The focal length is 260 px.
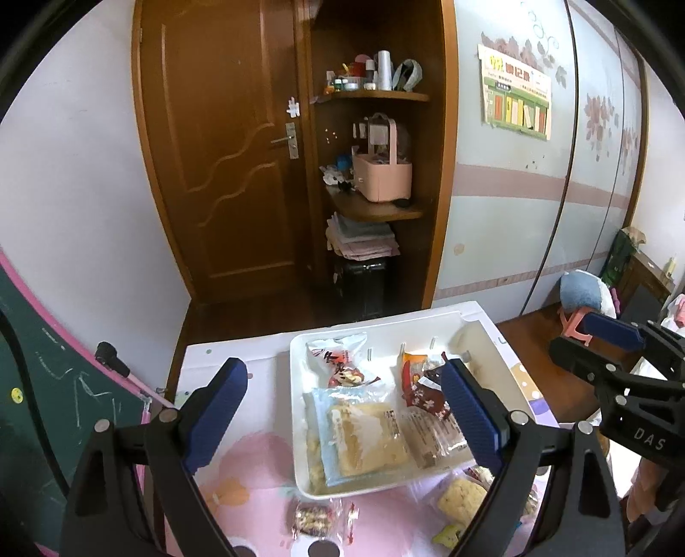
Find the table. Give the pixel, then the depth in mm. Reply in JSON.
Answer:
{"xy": [240, 463], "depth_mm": 314}

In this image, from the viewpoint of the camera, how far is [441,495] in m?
0.254

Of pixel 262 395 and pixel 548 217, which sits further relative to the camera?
pixel 548 217

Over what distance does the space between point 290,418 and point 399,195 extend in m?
0.846

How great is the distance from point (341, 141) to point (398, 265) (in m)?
0.687

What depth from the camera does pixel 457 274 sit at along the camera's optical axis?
40.83 inches

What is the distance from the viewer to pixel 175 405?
383mm

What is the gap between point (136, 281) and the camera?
3.062 ft

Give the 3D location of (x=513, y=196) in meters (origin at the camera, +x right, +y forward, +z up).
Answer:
(0.694, 0.846, 0.377)

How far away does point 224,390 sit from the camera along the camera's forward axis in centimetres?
8.8

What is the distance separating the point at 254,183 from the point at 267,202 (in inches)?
4.97

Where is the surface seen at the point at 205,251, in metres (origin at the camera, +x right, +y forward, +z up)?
(-0.801, 1.406, 0.233)

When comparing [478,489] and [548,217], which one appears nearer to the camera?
[478,489]

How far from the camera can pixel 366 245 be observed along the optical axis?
1.170 metres

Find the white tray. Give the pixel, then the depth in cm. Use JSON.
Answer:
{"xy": [300, 480], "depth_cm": 23.3}

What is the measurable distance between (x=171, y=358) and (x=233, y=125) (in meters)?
1.237

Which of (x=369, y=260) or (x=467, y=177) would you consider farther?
(x=369, y=260)

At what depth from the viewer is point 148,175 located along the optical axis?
1.024 meters

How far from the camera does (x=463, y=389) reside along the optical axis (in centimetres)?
8.8
